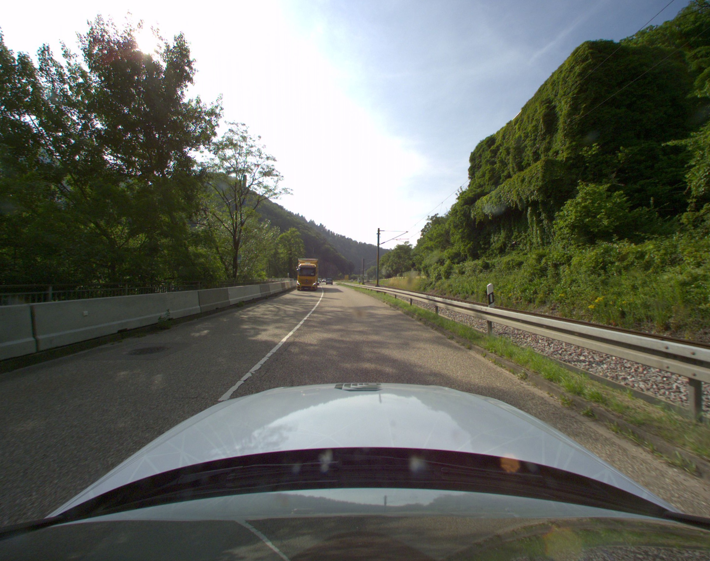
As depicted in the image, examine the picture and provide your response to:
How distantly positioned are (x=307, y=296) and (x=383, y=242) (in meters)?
14.1

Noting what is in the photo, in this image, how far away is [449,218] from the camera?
34.0 m

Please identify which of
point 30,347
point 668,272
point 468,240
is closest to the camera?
point 30,347

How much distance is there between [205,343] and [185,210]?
26.3ft

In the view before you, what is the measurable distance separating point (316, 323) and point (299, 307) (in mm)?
5943

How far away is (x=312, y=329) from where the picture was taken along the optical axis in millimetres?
8684

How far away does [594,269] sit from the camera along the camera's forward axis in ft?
37.7

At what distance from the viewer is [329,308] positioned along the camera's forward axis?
1502 cm

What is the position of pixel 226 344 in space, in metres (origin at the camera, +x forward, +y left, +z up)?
(6.79, 3.09, -1.51)

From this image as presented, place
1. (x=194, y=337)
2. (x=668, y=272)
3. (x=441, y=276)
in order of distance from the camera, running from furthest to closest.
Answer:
1. (x=441, y=276)
2. (x=668, y=272)
3. (x=194, y=337)

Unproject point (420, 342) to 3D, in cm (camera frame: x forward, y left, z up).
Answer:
(669, -153, -144)

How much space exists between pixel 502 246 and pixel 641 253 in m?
17.7

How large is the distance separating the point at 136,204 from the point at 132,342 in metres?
5.77

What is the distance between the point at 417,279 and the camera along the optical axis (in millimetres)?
42701

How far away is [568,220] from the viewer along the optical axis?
1423 centimetres

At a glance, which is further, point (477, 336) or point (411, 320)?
point (411, 320)

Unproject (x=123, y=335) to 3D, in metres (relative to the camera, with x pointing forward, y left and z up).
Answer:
(7.46, 6.10, -1.43)

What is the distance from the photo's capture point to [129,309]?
25.4 ft

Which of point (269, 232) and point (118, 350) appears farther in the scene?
point (269, 232)

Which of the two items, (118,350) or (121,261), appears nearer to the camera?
(118,350)

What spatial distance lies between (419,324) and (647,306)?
22.4 feet

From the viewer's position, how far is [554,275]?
13994 mm

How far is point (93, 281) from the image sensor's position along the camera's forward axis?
799cm
